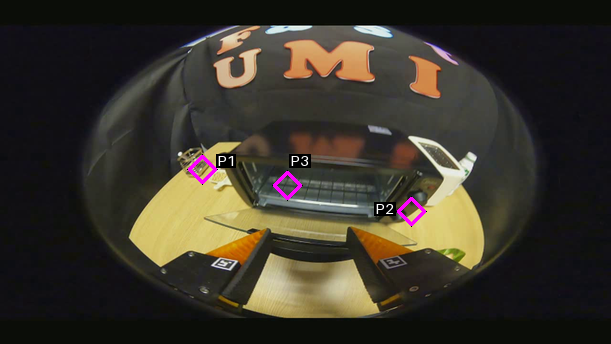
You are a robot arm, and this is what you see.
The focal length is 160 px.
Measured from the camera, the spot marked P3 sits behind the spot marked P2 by 12 centimeters.
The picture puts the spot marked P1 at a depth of 54 centimeters.
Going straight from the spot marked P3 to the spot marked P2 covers 29 centimeters.
